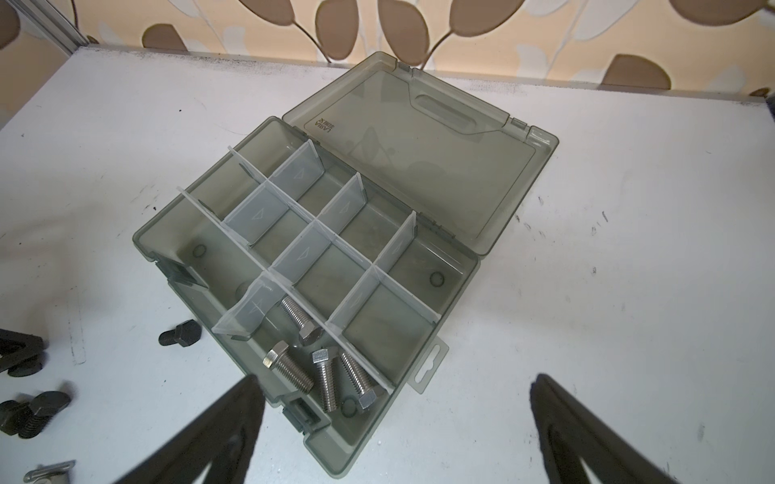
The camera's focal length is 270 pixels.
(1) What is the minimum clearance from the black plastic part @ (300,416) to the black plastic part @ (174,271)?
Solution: 15 cm
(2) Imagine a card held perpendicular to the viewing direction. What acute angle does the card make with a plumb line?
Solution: 66 deg
